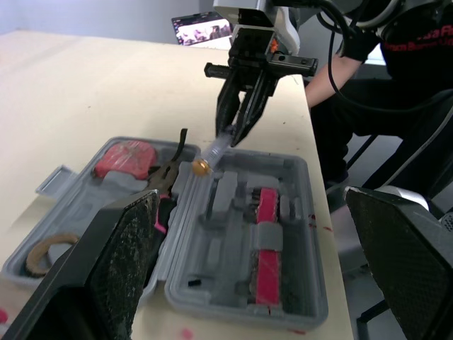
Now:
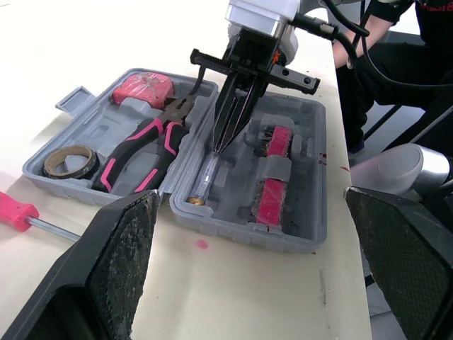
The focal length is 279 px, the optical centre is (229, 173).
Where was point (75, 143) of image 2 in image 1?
[58, 229]
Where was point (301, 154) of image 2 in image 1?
[290, 217]
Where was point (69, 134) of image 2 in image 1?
[52, 220]
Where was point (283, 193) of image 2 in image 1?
[278, 264]
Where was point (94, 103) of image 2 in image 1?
[76, 181]
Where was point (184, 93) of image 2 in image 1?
[167, 160]
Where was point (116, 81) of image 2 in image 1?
[97, 153]
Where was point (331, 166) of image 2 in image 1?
[320, 223]
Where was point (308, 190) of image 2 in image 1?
[303, 256]
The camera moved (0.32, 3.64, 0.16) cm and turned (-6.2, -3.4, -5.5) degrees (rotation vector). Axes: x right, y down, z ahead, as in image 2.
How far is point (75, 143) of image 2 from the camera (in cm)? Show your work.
Same point in image 1: (58, 229)
Lens distortion: small
Corrected for the turn = (58, 229) rotated by (6.2, 3.4, 5.5) degrees = (79, 182)
Parallax in y = 182 - 143 = 39 px
Pixels from centre = 182 - 173 = 9 px
Depth = (focal length * move down - pixels from centre * move ahead) / parallax = (279 * 3.64 - 9 * 0.16) / 39 = (1015.56 - 1.44) / 39 = 1014.12 / 39 = 26.0 cm
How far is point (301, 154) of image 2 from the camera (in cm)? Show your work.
Same point in image 1: (290, 217)
Lens distortion: small
Corrected for the turn = (290, 217) rotated by (6.2, 3.4, 5.5) degrees = (304, 193)
Parallax in y = 193 - 154 = 39 px
Pixels from centre = 193 - 173 = 20 px
Depth = (focal length * move down - pixels from centre * move ahead) / parallax = (279 * 3.64 - 20 * 0.16) / 39 = (1015.56 - 3.2) / 39 = 1012.36 / 39 = 26.0 cm
